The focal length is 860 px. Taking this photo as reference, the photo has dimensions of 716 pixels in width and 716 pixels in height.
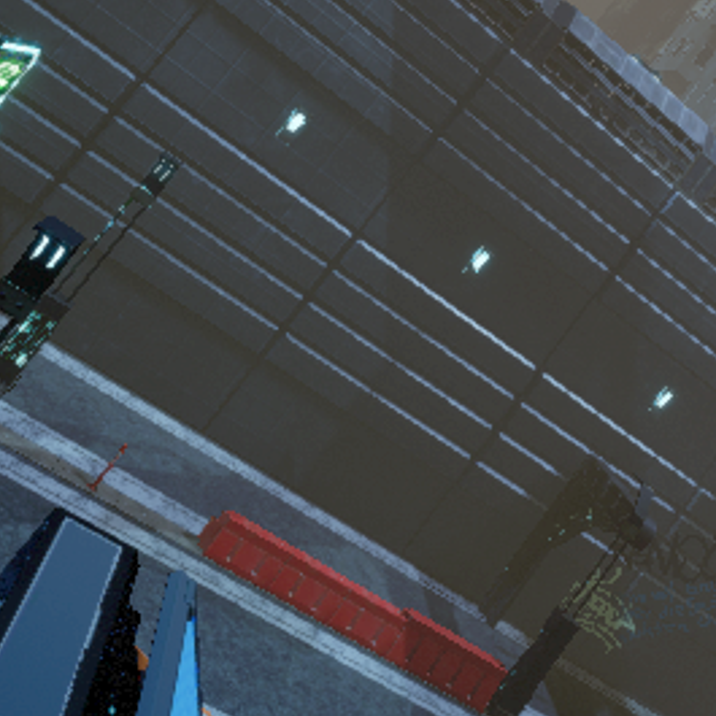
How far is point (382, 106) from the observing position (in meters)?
20.3

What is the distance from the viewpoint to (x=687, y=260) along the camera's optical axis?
22.1 m

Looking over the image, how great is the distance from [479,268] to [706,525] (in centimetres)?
1007

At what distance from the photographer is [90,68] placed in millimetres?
19646

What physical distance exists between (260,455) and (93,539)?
16690mm

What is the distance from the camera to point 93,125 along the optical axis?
65.7 feet

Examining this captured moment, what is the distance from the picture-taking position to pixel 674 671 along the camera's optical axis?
26.0m

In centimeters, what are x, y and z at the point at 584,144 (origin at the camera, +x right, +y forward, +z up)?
(573, 2094, 538)

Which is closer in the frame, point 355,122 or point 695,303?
point 355,122

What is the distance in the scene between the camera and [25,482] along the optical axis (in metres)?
16.5

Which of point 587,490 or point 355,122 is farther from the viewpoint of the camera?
point 587,490

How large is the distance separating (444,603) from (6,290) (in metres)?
16.8

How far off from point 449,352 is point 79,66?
10854 mm

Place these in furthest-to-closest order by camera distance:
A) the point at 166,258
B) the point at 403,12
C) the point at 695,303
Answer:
the point at 695,303 → the point at 166,258 → the point at 403,12

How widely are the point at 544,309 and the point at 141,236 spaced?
992cm

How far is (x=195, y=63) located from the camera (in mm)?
19934

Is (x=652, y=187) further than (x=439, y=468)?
No

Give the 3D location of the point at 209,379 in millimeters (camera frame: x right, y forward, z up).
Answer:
(-3347, 22223, -311)

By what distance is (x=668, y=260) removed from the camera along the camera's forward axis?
22073 mm

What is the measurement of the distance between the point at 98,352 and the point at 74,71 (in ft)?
21.0

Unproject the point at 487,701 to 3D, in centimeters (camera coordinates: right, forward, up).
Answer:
(286, 1954, -687)

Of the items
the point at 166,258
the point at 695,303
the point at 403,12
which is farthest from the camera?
the point at 695,303

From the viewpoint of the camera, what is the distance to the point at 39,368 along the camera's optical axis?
20210 millimetres
